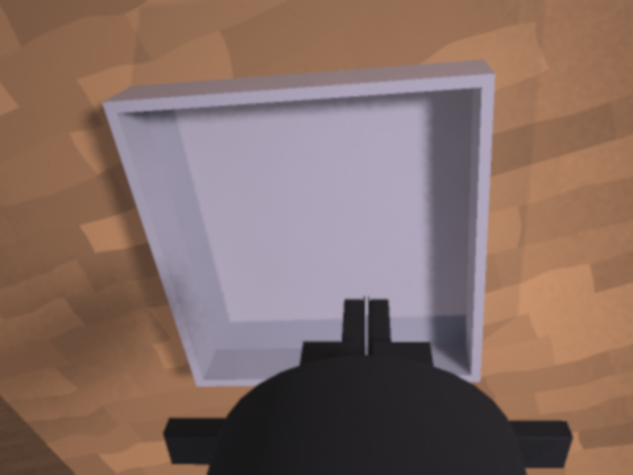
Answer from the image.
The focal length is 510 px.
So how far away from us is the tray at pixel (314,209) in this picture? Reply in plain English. Estimated at 35.9 cm.
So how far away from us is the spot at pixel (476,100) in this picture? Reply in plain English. Estimated at 28.9 cm.
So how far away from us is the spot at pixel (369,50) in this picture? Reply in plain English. Estimated at 30.4 cm.
